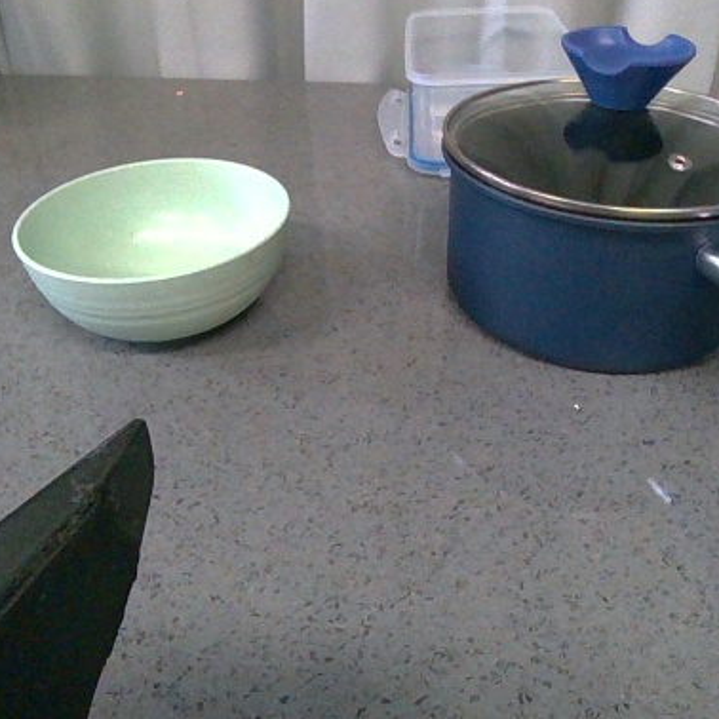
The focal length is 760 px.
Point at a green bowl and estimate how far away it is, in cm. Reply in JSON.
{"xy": [153, 250], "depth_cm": 43.5}
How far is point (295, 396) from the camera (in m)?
0.348
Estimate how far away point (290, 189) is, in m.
0.545
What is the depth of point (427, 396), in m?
0.347
